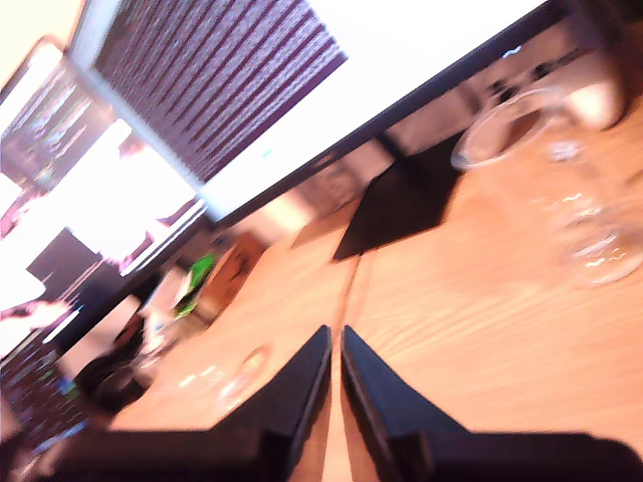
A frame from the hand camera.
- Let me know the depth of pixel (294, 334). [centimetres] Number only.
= 54.7
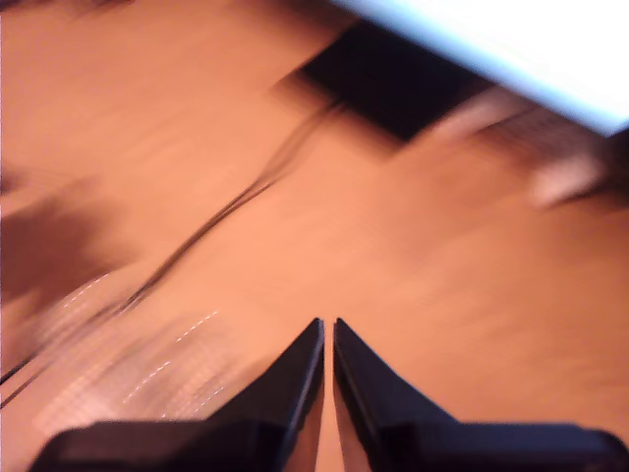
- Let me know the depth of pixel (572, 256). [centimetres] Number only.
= 44.7
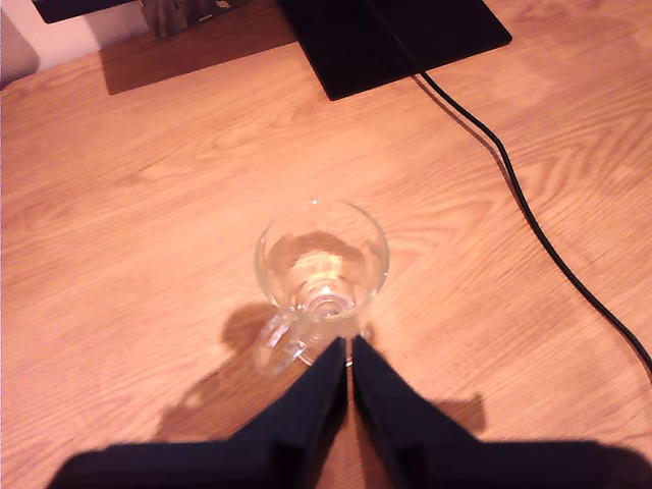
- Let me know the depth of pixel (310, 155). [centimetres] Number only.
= 38.1
